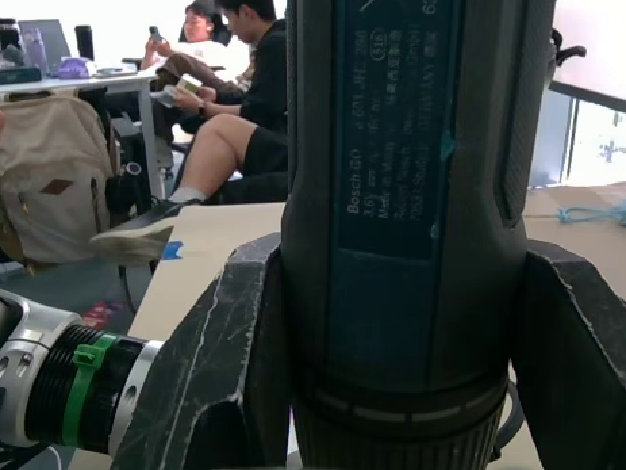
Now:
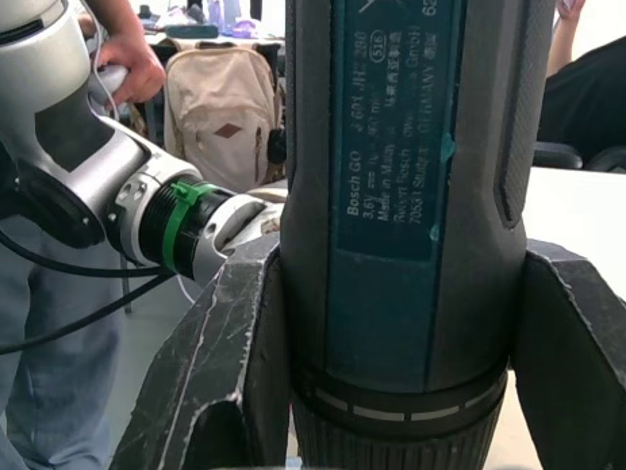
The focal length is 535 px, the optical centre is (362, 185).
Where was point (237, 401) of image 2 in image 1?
on the gripper
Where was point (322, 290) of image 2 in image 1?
on the gripper
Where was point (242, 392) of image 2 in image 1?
on the gripper
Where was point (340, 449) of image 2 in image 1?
on the gripper
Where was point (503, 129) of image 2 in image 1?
on the gripper
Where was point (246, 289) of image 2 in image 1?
on the gripper
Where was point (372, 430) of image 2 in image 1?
on the gripper
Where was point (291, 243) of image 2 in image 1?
on the gripper
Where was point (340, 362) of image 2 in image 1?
on the gripper
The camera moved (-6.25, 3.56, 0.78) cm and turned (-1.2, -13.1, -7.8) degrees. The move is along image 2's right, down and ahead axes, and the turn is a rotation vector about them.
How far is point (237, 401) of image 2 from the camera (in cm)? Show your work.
Match in image 1: it moves with the camera, so can't triangulate
Depth by eye ≈ 5.8 cm
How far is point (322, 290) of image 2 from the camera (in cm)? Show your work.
Match in image 1: it moves with the camera, so can't triangulate
Depth by eye ≈ 7.6 cm
